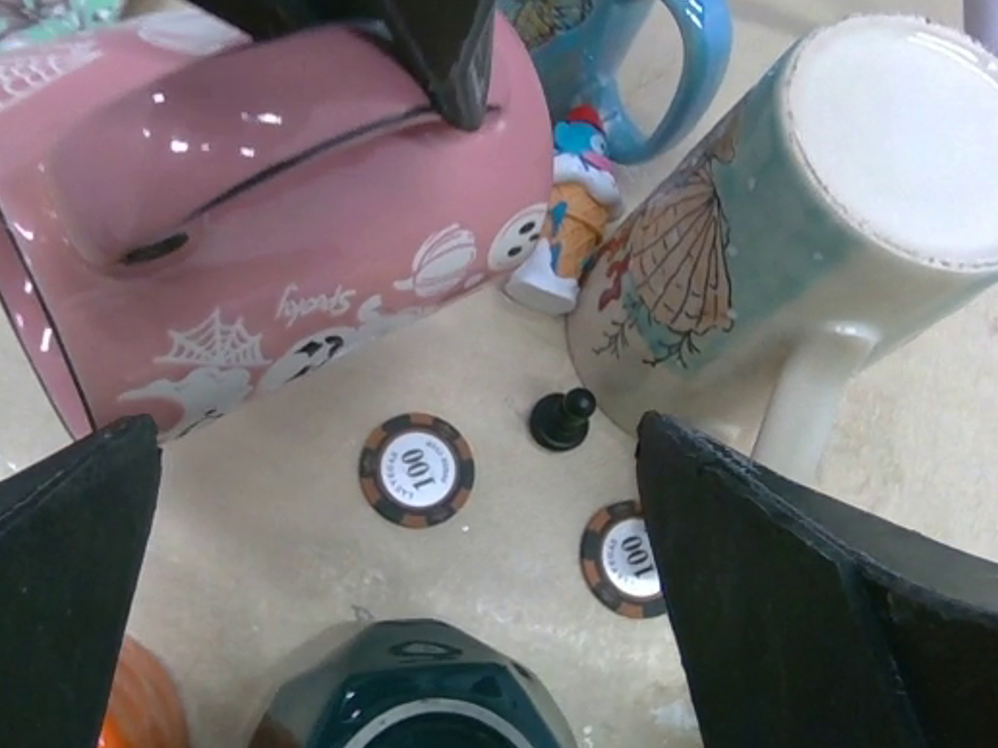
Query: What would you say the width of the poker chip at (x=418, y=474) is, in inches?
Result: 1.6 in.
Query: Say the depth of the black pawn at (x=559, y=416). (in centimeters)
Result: 28.7 cm.
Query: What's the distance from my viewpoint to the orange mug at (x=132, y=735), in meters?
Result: 0.193 m.
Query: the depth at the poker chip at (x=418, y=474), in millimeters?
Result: 291 mm.
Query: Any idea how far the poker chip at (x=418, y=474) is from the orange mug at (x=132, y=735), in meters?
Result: 0.128 m.
